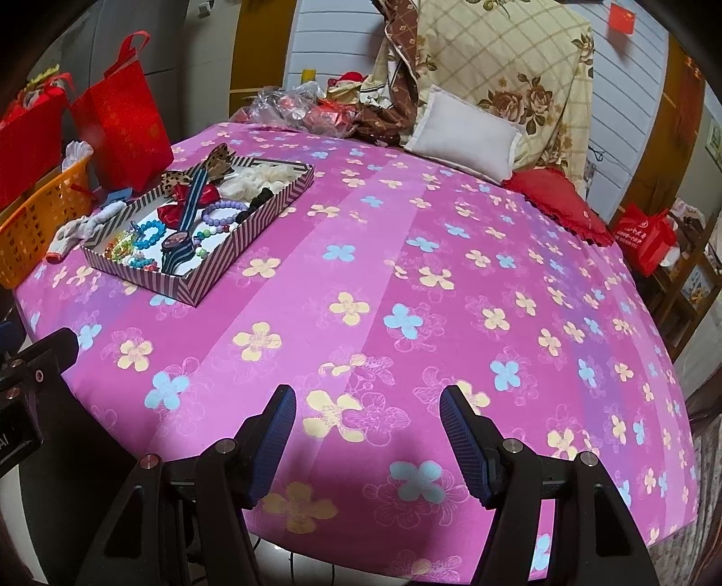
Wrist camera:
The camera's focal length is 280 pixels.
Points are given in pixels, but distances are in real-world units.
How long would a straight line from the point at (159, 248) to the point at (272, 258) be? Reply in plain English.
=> The Euclidean distance from the point at (159, 248) to the point at (272, 258) measures 6.4 in.
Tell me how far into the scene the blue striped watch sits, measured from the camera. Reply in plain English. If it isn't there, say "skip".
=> The distance between the lens and the blue striped watch is 11.5 in.
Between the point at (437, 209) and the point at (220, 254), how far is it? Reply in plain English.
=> Taking depth into account, the point at (220, 254) and the point at (437, 209) are 14.9 in apart.
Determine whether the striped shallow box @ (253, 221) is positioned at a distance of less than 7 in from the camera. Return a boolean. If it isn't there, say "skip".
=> False
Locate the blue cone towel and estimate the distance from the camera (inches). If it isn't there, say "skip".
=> skip
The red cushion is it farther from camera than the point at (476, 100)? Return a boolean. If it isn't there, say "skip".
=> False
